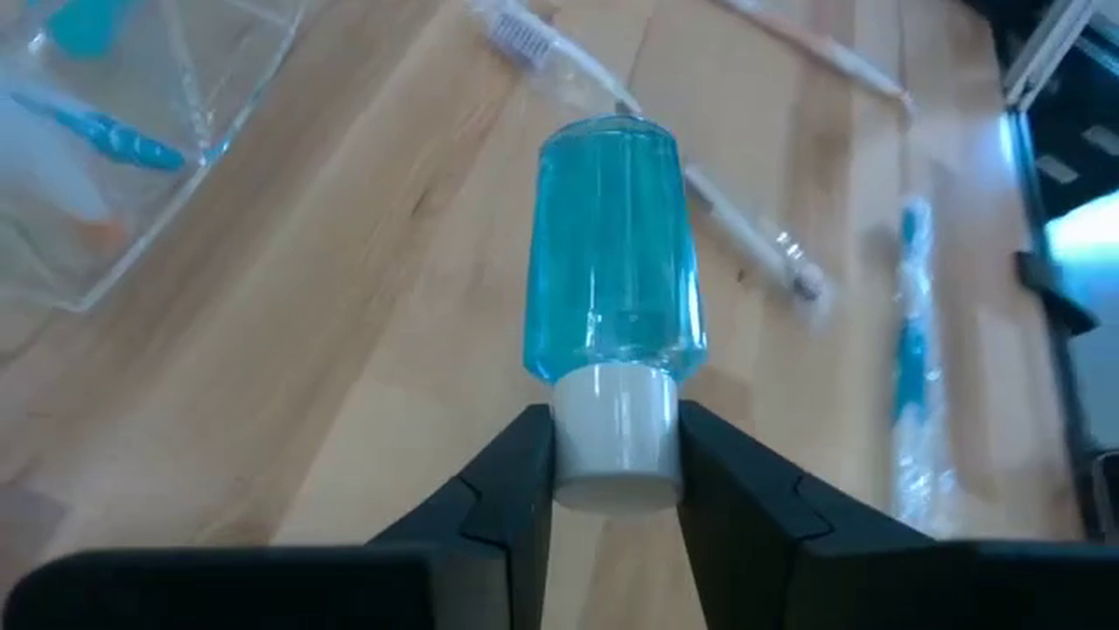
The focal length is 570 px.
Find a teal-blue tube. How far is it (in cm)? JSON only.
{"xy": [616, 307], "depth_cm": 10.4}
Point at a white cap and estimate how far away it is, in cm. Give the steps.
Pixel: (616, 408)
Edge pixels: (615, 363), (618, 513)
Size in pixels = √((618 − 615)² + (513 − 363)²) = 150 px
Physical size ≈ 2.5 cm
Depth = focal length × physical size / size in pixels = 570 × 2.5 / 150 = 9.5 cm
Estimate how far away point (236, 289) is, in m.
0.17
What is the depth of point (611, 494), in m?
0.09
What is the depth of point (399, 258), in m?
0.19
